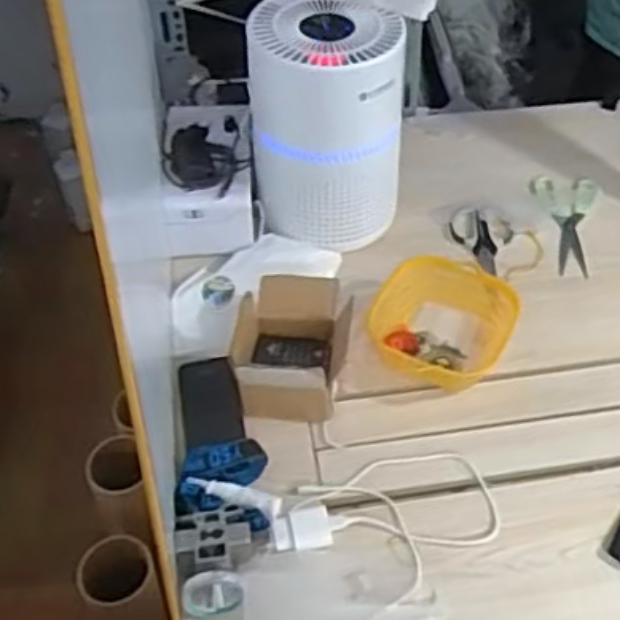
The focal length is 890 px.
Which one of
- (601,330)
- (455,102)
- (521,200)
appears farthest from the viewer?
(455,102)

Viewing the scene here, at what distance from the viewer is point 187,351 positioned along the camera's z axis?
1.13 metres

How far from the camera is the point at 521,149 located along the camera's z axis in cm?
136.8

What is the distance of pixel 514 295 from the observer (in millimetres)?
1117

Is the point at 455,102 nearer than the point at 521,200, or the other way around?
the point at 521,200

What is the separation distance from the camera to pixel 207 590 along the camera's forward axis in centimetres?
88.4

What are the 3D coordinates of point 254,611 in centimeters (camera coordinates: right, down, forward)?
(-5.1, 28.4, 88.9)

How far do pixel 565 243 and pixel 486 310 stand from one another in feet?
0.64

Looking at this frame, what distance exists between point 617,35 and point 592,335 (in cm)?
62.2

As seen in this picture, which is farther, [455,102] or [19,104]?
[19,104]

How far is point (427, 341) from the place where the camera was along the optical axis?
1114 millimetres

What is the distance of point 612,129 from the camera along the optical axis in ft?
4.55

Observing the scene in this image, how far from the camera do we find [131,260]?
1240 millimetres

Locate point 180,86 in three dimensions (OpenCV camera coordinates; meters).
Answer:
(-0.201, -0.348, 1.386)

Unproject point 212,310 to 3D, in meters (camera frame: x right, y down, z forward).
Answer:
(-0.121, -0.001, 1.139)

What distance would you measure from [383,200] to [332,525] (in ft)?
1.40

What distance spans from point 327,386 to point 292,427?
0.08m

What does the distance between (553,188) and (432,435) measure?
0.47 meters

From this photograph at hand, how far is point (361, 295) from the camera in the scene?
3.894 feet

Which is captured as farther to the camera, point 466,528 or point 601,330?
point 601,330

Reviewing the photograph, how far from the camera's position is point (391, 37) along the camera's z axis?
3.444ft

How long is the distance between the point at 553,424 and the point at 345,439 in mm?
248

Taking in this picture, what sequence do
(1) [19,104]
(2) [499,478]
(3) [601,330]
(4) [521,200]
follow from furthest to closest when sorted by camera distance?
(1) [19,104], (4) [521,200], (3) [601,330], (2) [499,478]
